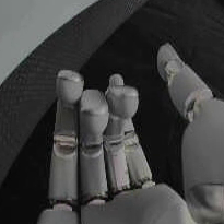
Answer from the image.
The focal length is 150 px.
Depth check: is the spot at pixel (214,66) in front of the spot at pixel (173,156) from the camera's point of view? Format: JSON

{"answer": false}

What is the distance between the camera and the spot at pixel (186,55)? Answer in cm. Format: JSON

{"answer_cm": 110}

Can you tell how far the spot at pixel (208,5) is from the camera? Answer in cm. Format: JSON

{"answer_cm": 185}

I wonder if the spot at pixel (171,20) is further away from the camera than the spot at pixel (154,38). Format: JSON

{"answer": true}

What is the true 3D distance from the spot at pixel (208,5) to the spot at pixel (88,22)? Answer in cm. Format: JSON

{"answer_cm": 259}

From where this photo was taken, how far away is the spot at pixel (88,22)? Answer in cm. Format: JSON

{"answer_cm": 32}

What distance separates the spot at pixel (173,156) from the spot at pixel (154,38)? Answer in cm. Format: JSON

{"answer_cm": 82}

